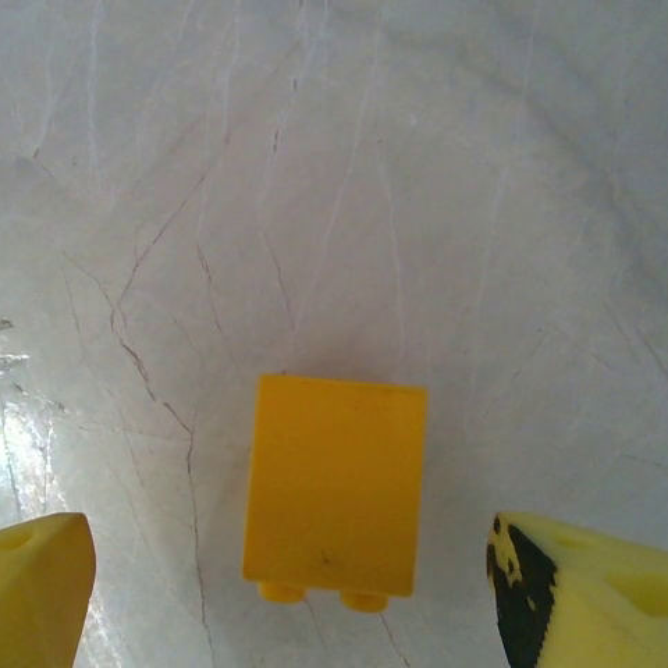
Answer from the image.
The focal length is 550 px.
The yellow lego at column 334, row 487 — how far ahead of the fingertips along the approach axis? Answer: Approximately 0.4in
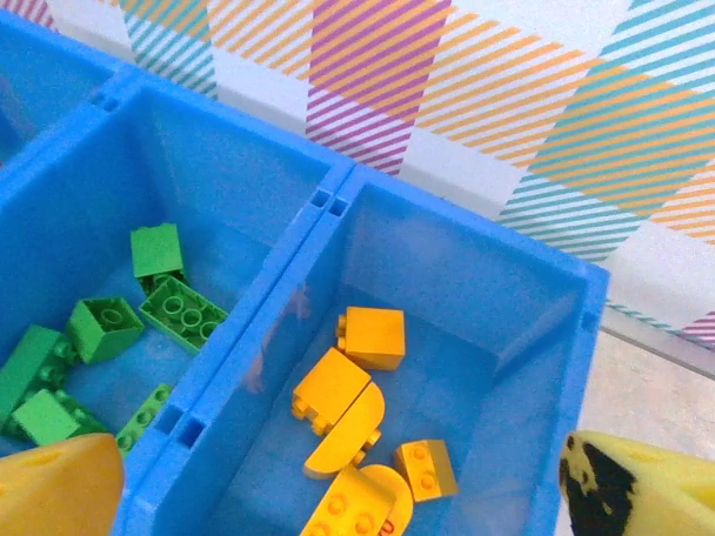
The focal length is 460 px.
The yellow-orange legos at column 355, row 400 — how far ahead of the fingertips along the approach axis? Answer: Approximately 6.1in
